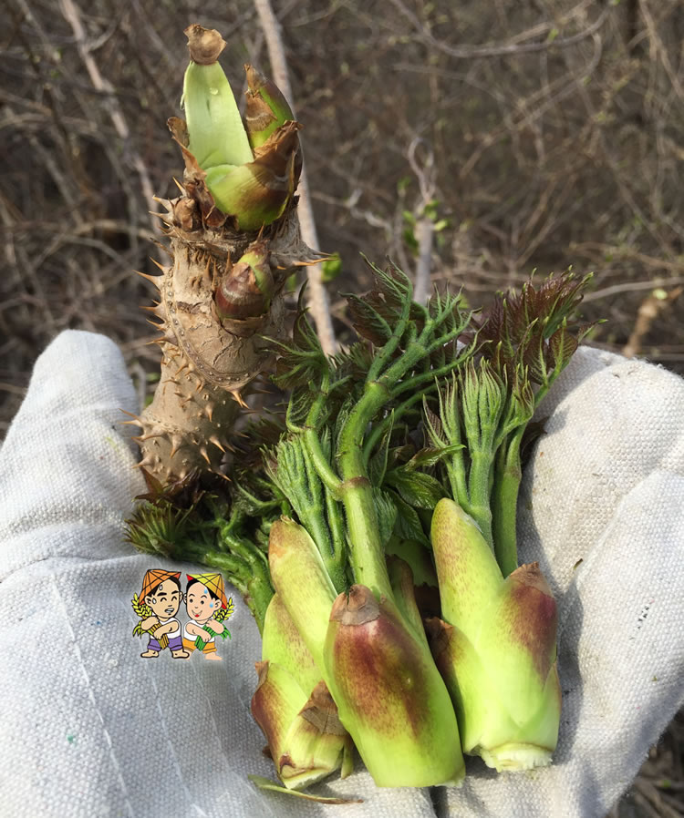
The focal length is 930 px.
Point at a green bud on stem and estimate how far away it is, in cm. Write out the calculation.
Position in the image: (494, 647)
Endpoints: (452, 501), (525, 769)
Apparent size = sqrt((525 - 452)**2 + (769 - 501)**2) = 278 px
Real size ~ 6.4 cm
Distance = focal length * real size / apparent size = 930 * 6.4 / 278 = 21.4 cm
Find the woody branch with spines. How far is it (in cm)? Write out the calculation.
Position in the image: (220, 261)
Endpoints: (187, 476), (245, 68)
Apparent size = sqrt((245 - 187)**2 + (476 - 68)**2) = 412 px
Real size ~ 9.6 cm
Distance = focal length * real size / apparent size = 930 * 9.6 / 412 = 21.7 cm
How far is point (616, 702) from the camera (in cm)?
22.4
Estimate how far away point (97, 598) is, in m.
0.24
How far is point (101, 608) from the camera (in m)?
0.24
